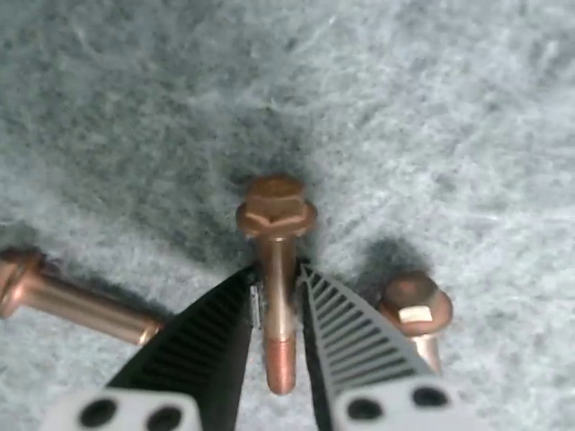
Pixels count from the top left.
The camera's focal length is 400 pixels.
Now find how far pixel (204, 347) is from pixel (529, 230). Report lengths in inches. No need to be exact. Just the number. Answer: 3
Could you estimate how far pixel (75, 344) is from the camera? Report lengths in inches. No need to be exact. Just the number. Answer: 5
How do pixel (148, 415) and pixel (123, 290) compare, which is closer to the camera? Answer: pixel (148, 415)
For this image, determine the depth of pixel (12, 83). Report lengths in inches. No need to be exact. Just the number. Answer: 3
